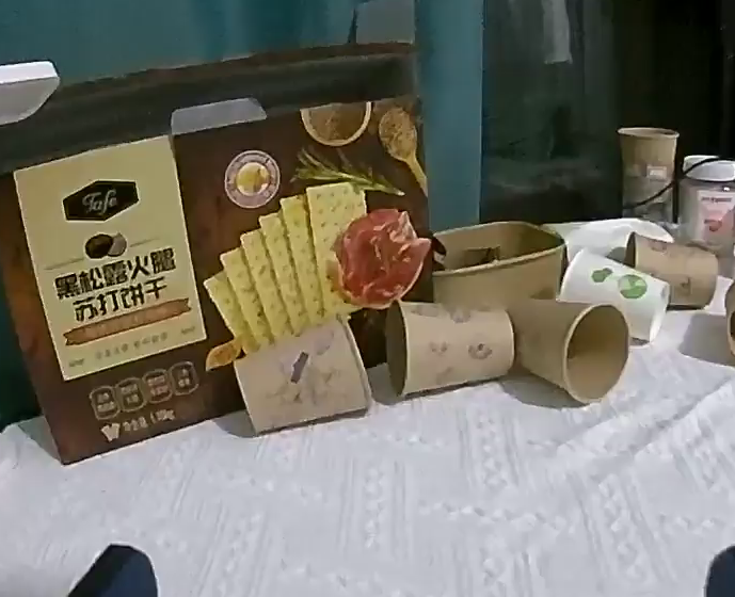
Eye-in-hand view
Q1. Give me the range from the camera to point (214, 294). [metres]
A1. about 0.466 m

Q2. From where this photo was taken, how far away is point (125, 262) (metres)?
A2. about 0.430 m

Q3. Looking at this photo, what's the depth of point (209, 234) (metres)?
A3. about 0.452 m

